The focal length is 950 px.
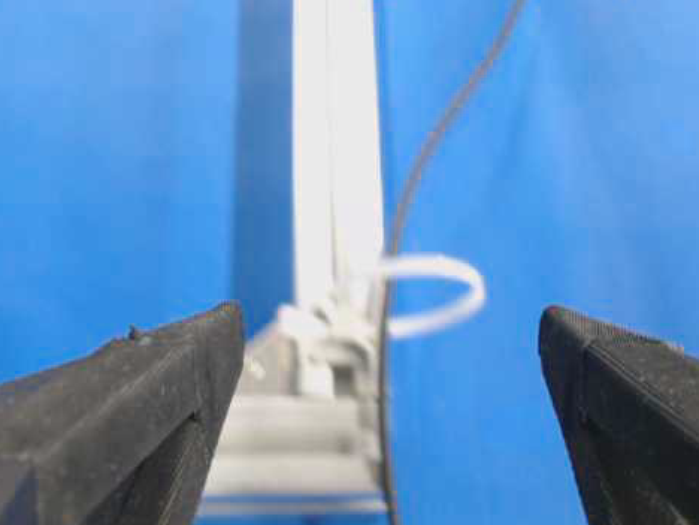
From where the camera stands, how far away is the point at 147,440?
0.11m

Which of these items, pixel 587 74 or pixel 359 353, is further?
pixel 587 74

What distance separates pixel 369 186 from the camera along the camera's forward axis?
1.087ft

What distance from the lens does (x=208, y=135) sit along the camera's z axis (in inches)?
14.33

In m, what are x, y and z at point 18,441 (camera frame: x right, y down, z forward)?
(-0.030, 0.016, 0.085)

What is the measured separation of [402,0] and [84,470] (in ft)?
1.15

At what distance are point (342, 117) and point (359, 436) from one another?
122 mm

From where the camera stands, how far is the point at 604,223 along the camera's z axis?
1.196 feet

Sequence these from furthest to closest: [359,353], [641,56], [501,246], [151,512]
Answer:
[641,56]
[501,246]
[359,353]
[151,512]

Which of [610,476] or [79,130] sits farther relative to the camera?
[79,130]

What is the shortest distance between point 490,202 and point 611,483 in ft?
0.79

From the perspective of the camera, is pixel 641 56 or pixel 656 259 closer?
pixel 656 259

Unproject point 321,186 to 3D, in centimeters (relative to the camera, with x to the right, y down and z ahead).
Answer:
(-0.9, -2.6, 32.5)

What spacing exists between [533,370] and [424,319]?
4.2cm

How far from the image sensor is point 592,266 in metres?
0.35

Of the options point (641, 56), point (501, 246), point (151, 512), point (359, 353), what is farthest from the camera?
point (641, 56)

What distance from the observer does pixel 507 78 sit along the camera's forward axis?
39.7cm

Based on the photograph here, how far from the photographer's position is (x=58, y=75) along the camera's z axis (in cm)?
37.1

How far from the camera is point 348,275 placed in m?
0.31

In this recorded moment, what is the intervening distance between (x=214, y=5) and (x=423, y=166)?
0.12 metres

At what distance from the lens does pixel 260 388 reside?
286mm

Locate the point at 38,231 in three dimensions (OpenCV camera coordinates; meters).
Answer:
(-0.108, -0.011, 0.335)

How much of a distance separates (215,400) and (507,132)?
26.2 cm
